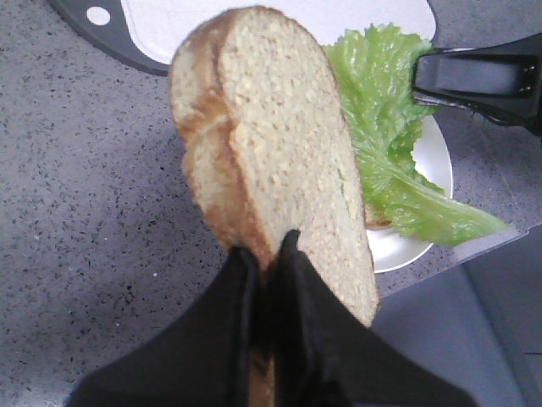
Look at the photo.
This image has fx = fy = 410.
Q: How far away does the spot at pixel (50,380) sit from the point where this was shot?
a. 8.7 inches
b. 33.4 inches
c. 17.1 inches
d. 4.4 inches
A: a
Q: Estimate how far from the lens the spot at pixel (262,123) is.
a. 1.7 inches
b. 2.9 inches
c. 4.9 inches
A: c
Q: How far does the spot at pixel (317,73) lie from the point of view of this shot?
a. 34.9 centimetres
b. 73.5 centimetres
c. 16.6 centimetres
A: c
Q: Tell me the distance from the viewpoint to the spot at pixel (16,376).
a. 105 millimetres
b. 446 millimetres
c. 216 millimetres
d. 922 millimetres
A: c
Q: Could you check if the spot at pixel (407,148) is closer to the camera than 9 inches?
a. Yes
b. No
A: b
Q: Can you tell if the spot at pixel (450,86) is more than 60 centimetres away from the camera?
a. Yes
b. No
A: b
